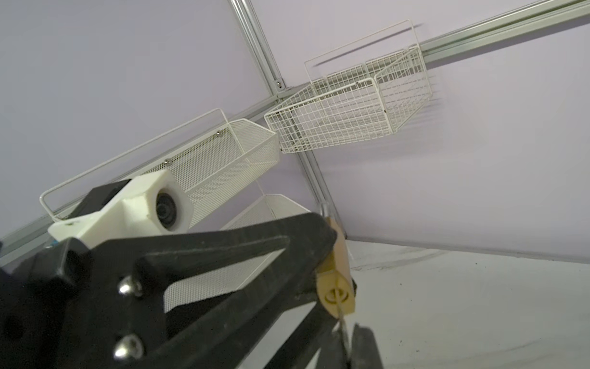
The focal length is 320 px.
In this image, the depth of the point at x=367, y=282 is roughly 70 cm.
In this photo, of the point at x=499, y=351 and the point at x=271, y=86, the more distant one is the point at x=271, y=86.
The photo places the point at x=409, y=232 at a depth of 75 cm.
In camera coordinates, the point at x=279, y=222 has a depth of 12 cm.
